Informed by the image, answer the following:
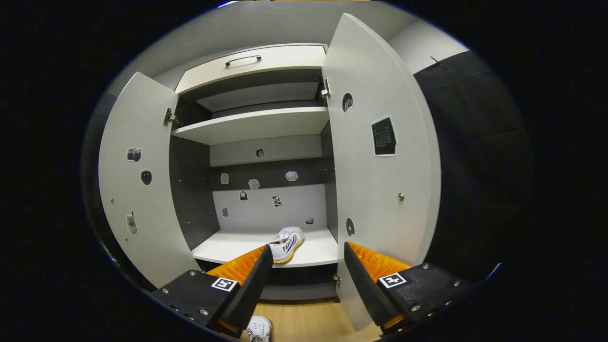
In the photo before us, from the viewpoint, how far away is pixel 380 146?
146 millimetres

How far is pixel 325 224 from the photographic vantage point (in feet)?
2.050

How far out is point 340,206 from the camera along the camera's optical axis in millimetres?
308

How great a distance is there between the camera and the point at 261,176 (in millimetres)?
599

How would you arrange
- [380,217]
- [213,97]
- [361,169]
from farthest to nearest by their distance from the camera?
1. [213,97]
2. [361,169]
3. [380,217]

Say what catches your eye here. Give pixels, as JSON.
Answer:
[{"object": "handle", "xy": [243, 59]}]

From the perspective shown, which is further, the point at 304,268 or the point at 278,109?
the point at 304,268

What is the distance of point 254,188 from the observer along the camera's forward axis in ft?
1.957

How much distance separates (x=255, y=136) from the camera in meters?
0.550

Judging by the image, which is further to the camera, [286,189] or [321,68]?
[286,189]

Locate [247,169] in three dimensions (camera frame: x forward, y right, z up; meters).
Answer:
(0.593, -0.238, 0.024)

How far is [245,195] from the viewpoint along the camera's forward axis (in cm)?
59.3

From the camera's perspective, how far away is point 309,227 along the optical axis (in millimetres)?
618

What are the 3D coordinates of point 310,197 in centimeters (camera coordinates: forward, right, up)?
(61.7, 2.3, -10.7)

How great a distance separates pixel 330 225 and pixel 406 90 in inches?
21.45

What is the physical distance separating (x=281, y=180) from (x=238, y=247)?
0.338 metres

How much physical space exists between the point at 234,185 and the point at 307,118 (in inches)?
16.74

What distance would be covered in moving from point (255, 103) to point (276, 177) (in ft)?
1.242
